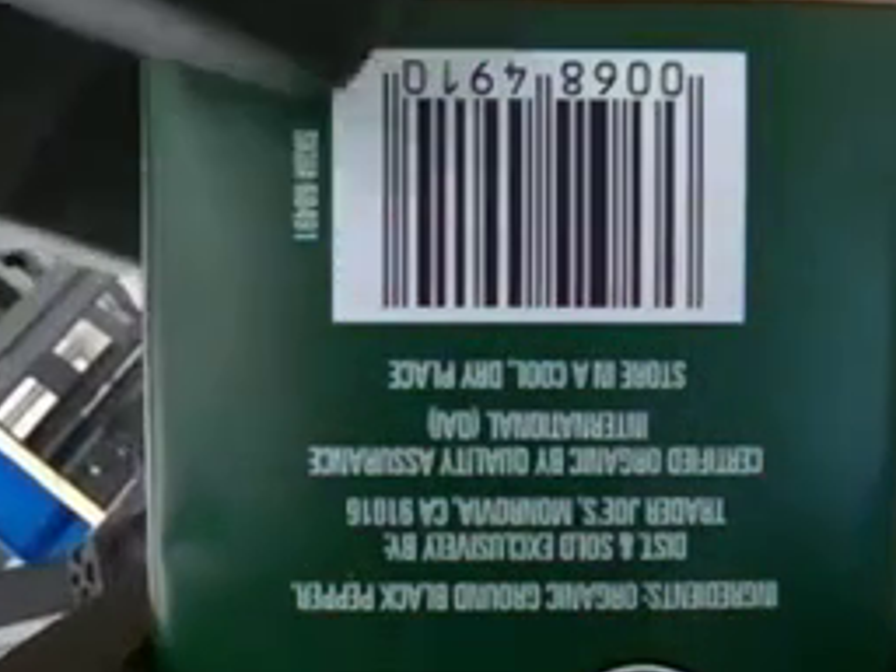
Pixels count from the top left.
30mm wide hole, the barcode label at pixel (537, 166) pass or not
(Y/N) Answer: Y
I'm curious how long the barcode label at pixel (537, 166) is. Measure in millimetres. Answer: Looks like 28mm.
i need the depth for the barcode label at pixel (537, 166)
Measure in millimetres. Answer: Somewhere near 79mm.
